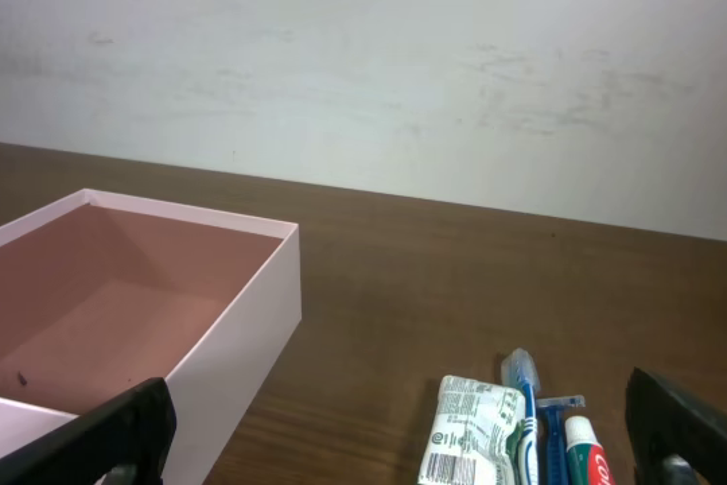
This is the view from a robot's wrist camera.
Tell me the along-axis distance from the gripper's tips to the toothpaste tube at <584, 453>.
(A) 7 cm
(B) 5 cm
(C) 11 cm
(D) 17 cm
(C) 11 cm
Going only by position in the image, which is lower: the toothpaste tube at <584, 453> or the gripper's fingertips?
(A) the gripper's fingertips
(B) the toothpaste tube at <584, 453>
(B) the toothpaste tube at <584, 453>
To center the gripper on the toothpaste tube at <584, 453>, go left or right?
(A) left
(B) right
(B) right
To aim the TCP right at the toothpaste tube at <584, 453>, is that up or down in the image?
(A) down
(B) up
(A) down
